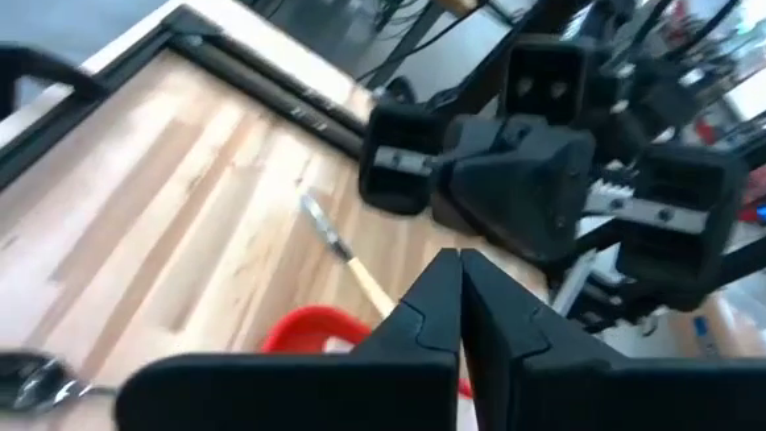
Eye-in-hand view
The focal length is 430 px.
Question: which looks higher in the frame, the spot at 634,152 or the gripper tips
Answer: The spot at 634,152

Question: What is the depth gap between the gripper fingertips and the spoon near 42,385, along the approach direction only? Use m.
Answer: 0.148 meters

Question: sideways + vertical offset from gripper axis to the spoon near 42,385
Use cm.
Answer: Left: 29.2 centimeters, then down: 18.1 centimeters

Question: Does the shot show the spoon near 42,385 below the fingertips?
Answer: Yes

